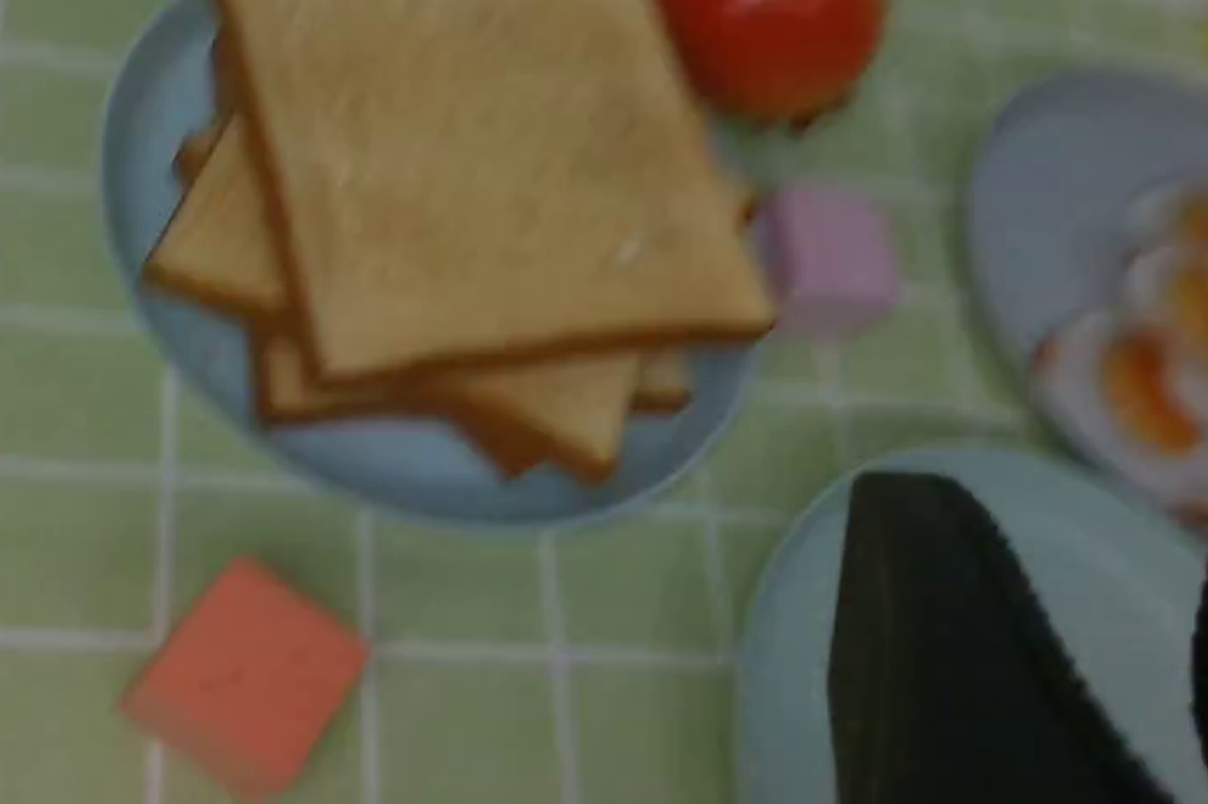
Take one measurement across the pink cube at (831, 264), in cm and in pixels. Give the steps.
Physical size: about 4.5 cm
Edge pixels: (816, 183), (845, 335)
Size in pixels = sqrt((845 - 816)^2 + (335 - 183)^2) = 155 px
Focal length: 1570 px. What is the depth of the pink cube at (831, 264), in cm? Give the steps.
Depth = focal length * physical size / size in pixels = 1570 * 4.5 / 155 = 45.6 cm
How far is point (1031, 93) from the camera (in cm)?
50.8
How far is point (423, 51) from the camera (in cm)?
37.1
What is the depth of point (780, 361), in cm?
43.2
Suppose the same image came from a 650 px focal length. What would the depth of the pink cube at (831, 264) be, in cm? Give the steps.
Depth = focal length * physical size / size in pixels = 650 * 4.5 / 155 = 18.9 cm
